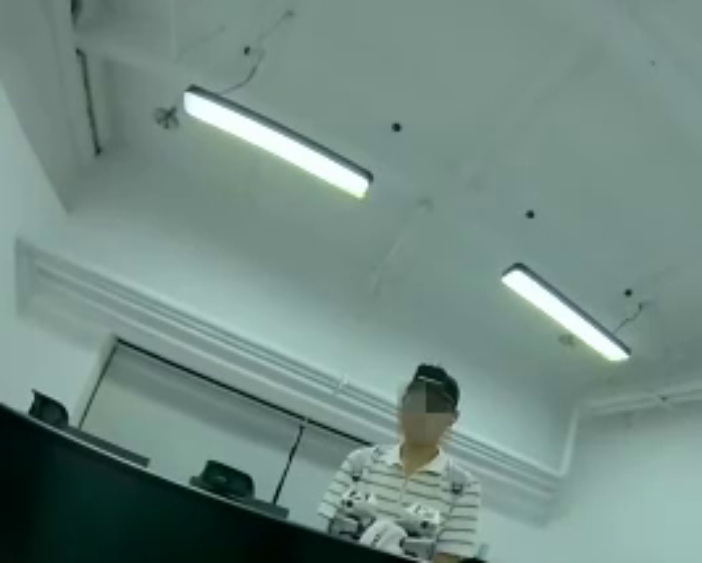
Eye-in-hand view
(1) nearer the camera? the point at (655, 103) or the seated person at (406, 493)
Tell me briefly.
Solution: The seated person at (406, 493), it seems.
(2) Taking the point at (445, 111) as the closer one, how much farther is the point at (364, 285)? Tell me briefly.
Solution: Estimated 134 centimetres.
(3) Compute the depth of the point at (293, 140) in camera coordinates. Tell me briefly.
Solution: Somewhere near 234 centimetres.
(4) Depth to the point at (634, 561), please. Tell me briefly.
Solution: Looks like 209 centimetres.
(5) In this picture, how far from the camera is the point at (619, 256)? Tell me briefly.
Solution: About 257 centimetres from the camera.
